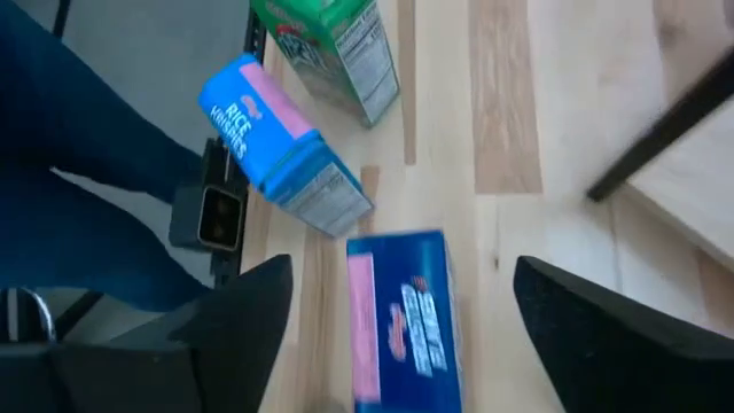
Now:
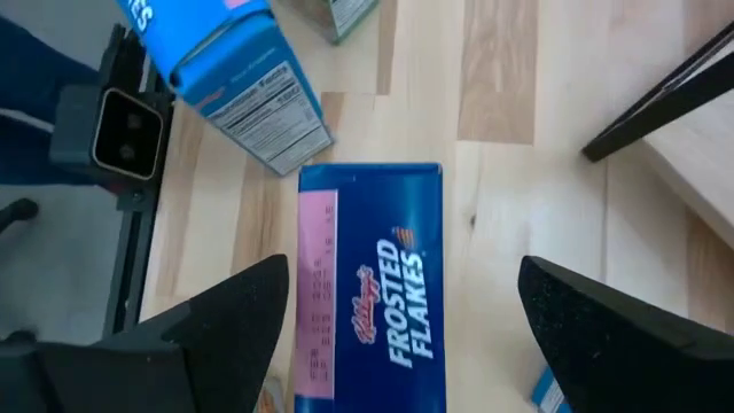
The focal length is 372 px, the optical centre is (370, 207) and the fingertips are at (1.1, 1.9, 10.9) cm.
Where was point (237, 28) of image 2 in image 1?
[300, 151]
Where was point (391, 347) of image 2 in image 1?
[417, 361]
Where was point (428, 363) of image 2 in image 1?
[444, 373]
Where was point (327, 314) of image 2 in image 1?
[372, 341]
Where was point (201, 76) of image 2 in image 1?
[278, 183]
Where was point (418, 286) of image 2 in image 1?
[431, 315]
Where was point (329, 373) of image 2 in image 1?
[376, 383]
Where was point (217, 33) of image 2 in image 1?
[287, 156]
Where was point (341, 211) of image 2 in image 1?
[375, 267]
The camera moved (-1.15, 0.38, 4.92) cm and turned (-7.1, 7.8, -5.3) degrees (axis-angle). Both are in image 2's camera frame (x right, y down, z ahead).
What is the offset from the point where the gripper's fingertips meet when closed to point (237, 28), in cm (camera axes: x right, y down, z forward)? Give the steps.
In image 1: (300, 151)
Lens distortion: small
Without the rotation = (300, 151) rotated by (7.1, -7.8, 5.3) degrees = (251, 91)
Disparity in y = 91 − 28 = 63 px
Pixels from centre = 91 − 207 = -116 px
Depth = (focal length × move down − pixels from centre × move ahead) / disparity = (372 × 0.38 − (-116) × 4.92) / 63 = (141.36 − (-570.72)) / 63 = 712.08 / 63 = 11.3 cm
Right of the camera = (x − centre x) × depth / focal length = (237 − 370) × 11.3 / 372 = -4.0 cm
Down from the camera = (y − centre y) × depth / focal length = (28 − 207) × 11.3 / 372 = -5.4 cm
From the fingertips = (right, down, depth) − fingertips = (-4.0, -5.4, 11.3) − (1.1, 1.9, 10.9) = (-5.1, -7.3, 0.4) cm
Between the fingers? no
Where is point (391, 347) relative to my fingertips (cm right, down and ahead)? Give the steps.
In image 1: (417, 361)
Lens distortion: small
Without the rotation = (417, 361) rotated by (7.1, -7.8, 5.3) degrees = (354, 310)
Disparity in x = 354 − 391 = -37 px
Pixels from centre = 354 − 370 = -16 px
Depth = (focal length × move right − pixels from centre × move ahead) / disparity = (372 × (-1.15) − (-16) × 4.92) / (-37) = (-427.8 − (-78.72)) / (-37) = -349.08 / (-37) = 9.4 cm
Right of the camera = (x − centre x) × depth / focal length = (391 − 370) × 9.4 / 372 = 0.5 cm
Down from the camera = (y − centre y) × depth / focal length = (347 − 207) × 9.4 / 372 = 3.5 cm
From the fingertips = (right, down, depth) − fingertips = (0.5, 3.5, 9.4) − (1.1, 1.9, 10.9) = (-0.6, 1.6, -1.5) cm
Between the fingers? maybe
